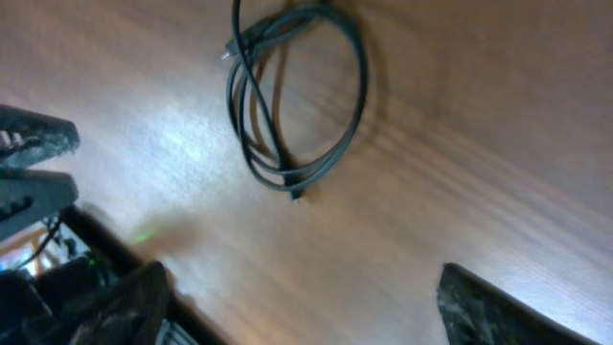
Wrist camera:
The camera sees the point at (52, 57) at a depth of 0.42 metres.
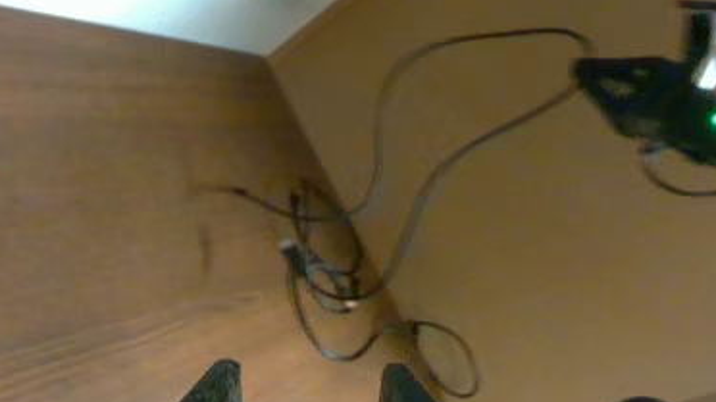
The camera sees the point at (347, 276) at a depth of 1.04 metres.
